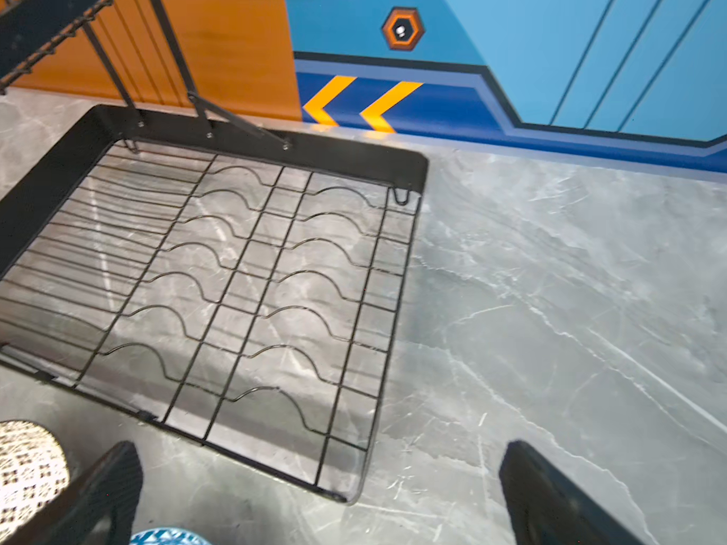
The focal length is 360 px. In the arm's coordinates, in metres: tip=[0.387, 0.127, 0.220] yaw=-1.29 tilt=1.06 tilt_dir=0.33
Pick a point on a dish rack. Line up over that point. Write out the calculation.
Dish rack: at (181, 273)
Going straight down, the gripper lands at: (348, 492)
Error right in the image ≈ -0.166 m
Error up in the image ≈ 0.184 m
Image right, in the arm's axes = (cos(yaw), sin(yaw)) = (cos(-1.29), sin(-1.29)) = (0.277, -0.961)
Image up, in the arm's axes = (-sin(yaw), cos(yaw)) = (0.961, 0.277)
Move = error right × image right + error up × image up = -0.166 × (0.277, -0.961) + 0.184 × (0.961, 0.277) = (0.131, 0.210) m
Goal = tip + move = (0.387, 0.127) + (0.131, 0.210) = (0.518, 0.337) m
Length of the move = √(0.131² + 0.210²) = 0.248 m
Lined up to begin with (within 0.02 m)? 0.248 ≥ 0.02, so no
